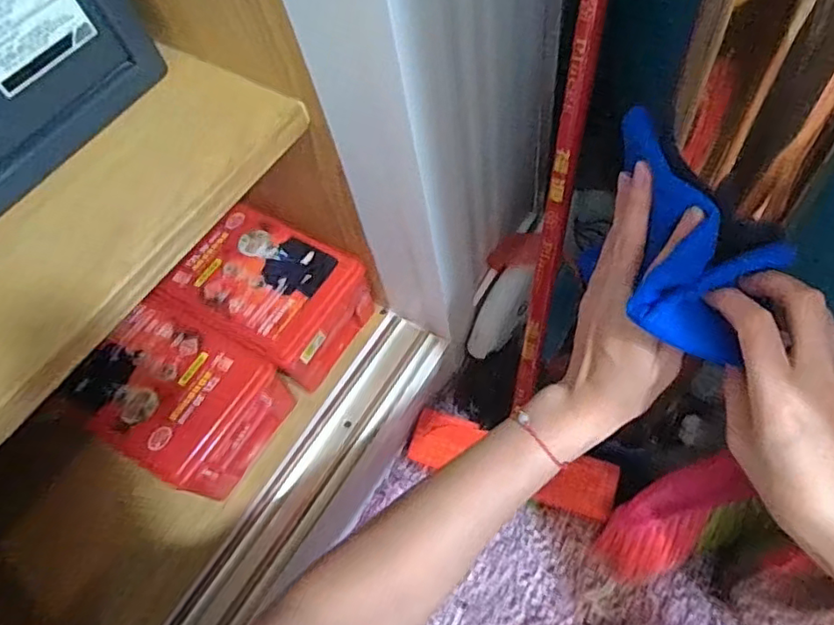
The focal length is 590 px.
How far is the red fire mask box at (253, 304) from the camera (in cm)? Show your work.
Edge pixels: (198, 243), (352, 340)
Actual size ≈ 20.4 cm
Size in the image = sqrt((352 - 198)^2 + (340 - 243)^2) = 182 px
Distance = focal length * actual size / size in the image = 590 * 20.4 / 182 = 66.1 cm
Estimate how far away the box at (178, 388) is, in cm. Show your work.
Edge pixels: (99, 343), (255, 459)
Actual size ≈ 20.0 cm
Size in the image = sqrt((255 - 99)^2 + (459 - 343)^2) = 194 px
Distance = focal length * actual size / size in the image = 590 * 20.0 / 194 = 60.8 cm
